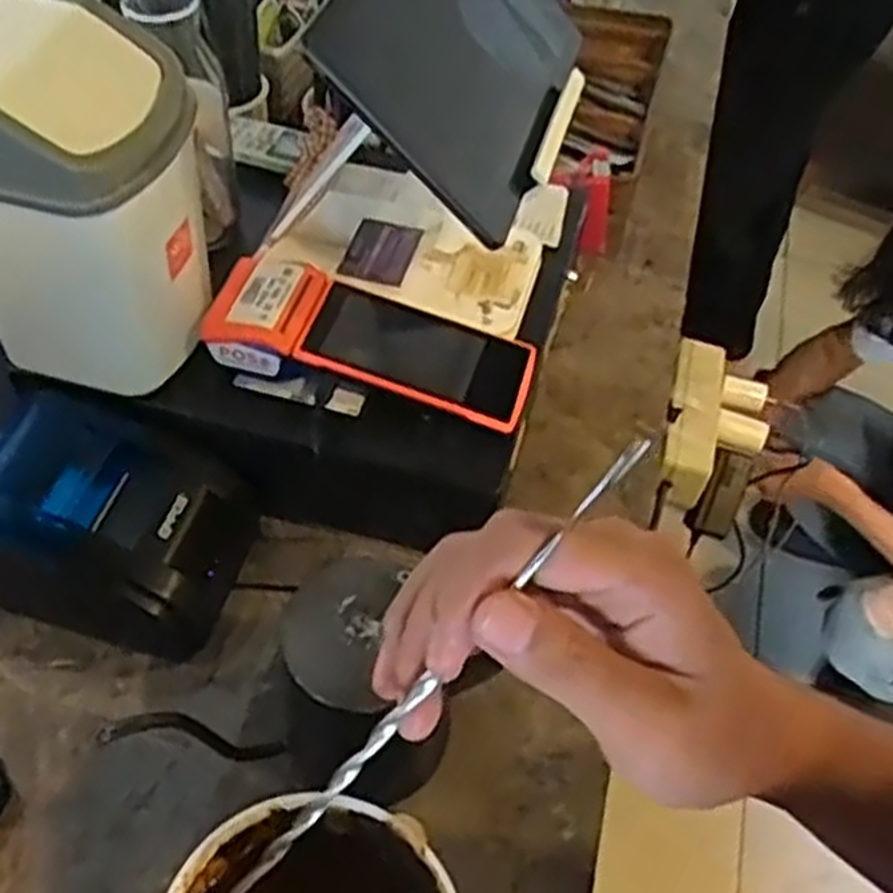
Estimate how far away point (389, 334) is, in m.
0.634
